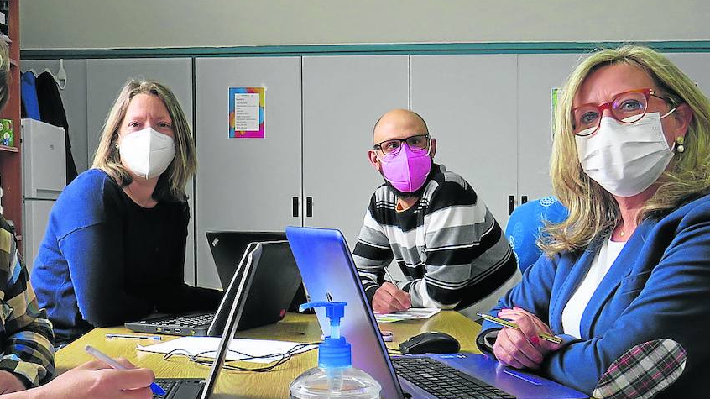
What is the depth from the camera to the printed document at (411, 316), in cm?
211.9
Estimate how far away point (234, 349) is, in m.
1.57
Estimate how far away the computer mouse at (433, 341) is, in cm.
149.0
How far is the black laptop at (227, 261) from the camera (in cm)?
205.3
